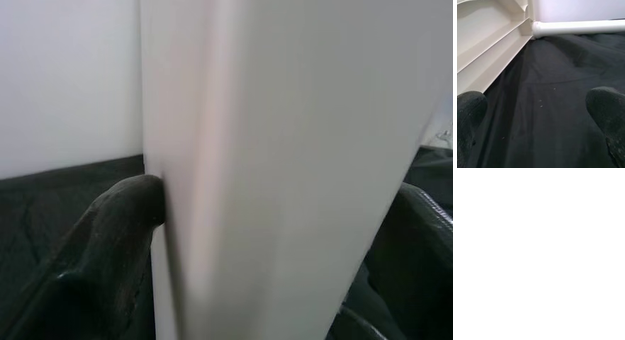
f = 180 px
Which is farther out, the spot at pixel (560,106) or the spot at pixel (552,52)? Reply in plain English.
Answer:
For the spot at pixel (560,106) versus the spot at pixel (552,52), the deeper object is the spot at pixel (552,52).
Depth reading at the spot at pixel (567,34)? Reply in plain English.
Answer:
Measured from the camera, the spot at pixel (567,34) is 17.0 inches away.
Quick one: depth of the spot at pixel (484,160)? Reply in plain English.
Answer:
The spot at pixel (484,160) is at a depth of 6.2 inches.
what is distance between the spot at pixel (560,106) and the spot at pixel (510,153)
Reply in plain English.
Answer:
The Euclidean distance from the spot at pixel (560,106) to the spot at pixel (510,153) measures 3.4 inches.
